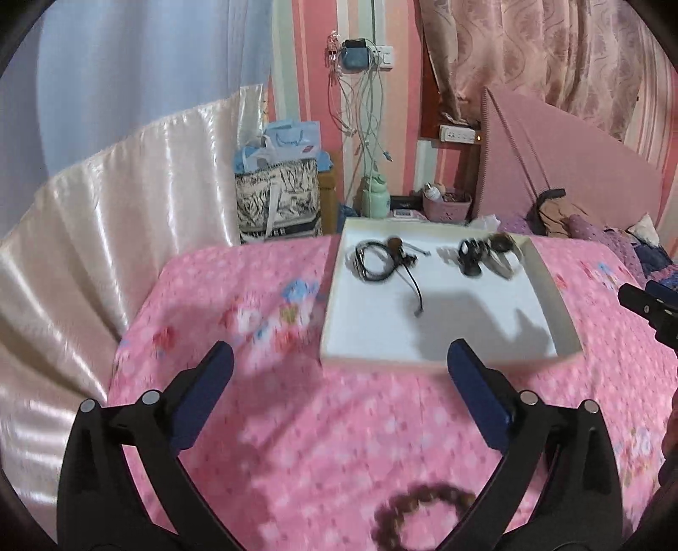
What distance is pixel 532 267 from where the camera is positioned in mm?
347

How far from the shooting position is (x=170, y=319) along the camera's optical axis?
0.981 ft

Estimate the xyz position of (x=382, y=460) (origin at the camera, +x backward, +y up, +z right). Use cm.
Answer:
(-18.9, -17.3, 4.0)

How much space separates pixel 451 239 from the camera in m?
0.40

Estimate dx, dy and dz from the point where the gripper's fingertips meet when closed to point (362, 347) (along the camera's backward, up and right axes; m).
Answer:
(-0.151, -0.051, 0.027)

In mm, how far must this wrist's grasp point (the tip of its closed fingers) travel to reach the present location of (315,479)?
158

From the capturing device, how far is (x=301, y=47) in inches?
25.53

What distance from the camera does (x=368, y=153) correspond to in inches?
36.37

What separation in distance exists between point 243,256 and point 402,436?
336mm

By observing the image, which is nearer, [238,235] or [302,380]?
[302,380]

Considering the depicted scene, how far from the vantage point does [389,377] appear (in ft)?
0.83

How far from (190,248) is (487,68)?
1.11m

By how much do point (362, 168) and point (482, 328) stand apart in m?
0.84

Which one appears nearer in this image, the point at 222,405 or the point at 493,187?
the point at 222,405

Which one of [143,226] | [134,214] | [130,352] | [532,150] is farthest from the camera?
[532,150]

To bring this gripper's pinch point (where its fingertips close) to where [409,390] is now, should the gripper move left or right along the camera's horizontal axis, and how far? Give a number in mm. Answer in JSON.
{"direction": "right", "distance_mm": 73}

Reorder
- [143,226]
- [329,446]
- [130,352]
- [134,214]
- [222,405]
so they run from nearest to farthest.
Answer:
[329,446] → [222,405] → [130,352] → [134,214] → [143,226]

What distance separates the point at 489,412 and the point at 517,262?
14.87 inches

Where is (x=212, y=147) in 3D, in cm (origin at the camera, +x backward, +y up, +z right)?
(-38.0, 21.2, -21.8)

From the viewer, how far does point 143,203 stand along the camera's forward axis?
315 mm

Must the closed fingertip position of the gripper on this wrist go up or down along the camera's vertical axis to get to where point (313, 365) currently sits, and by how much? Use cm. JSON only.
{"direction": "down", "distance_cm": 6.6}

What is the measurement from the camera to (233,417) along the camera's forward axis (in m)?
0.21

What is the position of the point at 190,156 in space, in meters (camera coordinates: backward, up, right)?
(-0.365, 0.193, -0.252)

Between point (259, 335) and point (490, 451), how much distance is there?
10.74 inches

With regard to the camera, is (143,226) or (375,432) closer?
(375,432)

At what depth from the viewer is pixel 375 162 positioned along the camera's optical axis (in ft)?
3.12

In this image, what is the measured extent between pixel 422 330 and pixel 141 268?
424 millimetres
